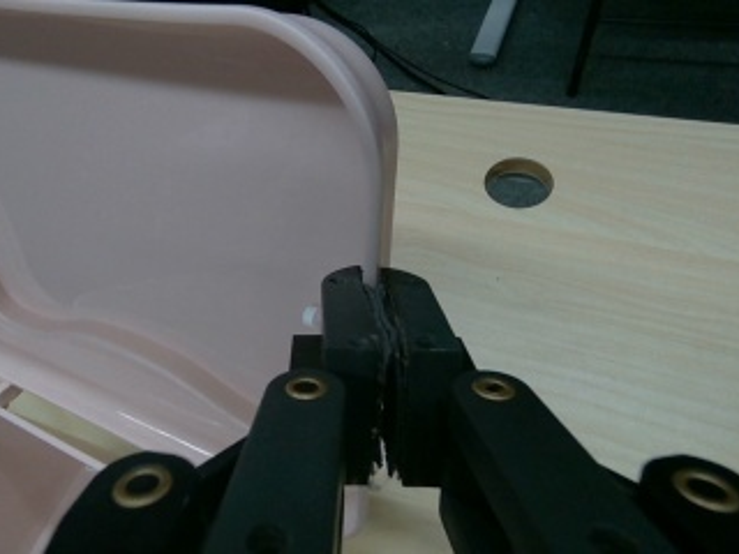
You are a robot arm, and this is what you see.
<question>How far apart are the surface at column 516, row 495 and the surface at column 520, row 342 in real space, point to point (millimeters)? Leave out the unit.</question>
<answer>285</answer>
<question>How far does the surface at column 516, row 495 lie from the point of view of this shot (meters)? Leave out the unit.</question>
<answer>0.054</answer>
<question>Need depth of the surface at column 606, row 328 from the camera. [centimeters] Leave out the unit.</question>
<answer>32.4</answer>
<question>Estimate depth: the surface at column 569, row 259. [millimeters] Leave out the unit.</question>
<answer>351</answer>
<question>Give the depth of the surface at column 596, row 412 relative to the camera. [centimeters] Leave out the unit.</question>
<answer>30.1</answer>
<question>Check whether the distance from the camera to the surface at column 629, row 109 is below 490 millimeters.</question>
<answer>Nope.</answer>
